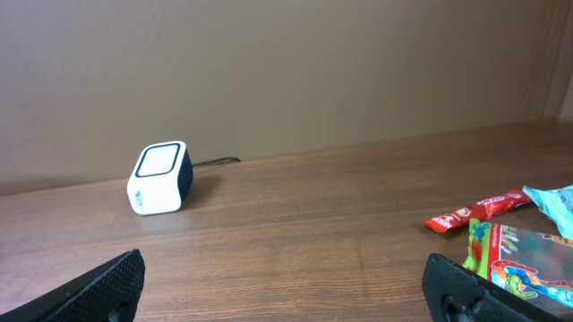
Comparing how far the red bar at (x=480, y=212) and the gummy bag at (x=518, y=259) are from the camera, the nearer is the gummy bag.
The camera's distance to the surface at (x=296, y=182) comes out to 52 cm.
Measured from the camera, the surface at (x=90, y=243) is 45 cm away.
